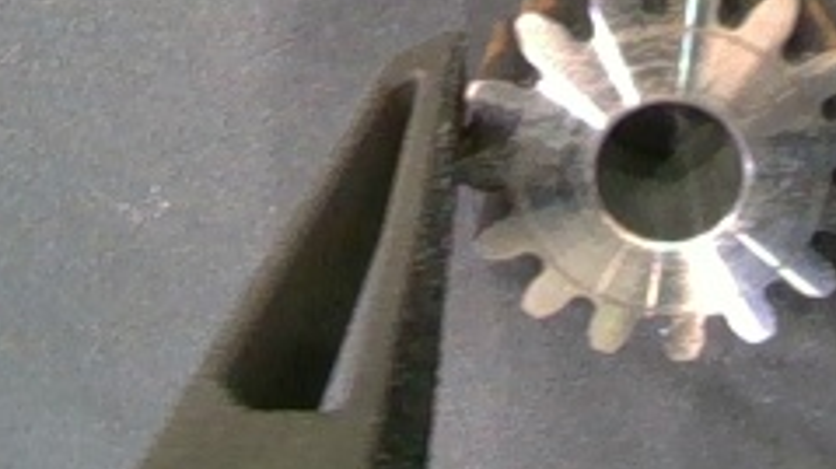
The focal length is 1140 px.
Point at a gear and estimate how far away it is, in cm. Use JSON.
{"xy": [673, 145], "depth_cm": 12.2}
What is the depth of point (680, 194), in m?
0.119
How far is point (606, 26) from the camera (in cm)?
10.9
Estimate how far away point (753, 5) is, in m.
0.113
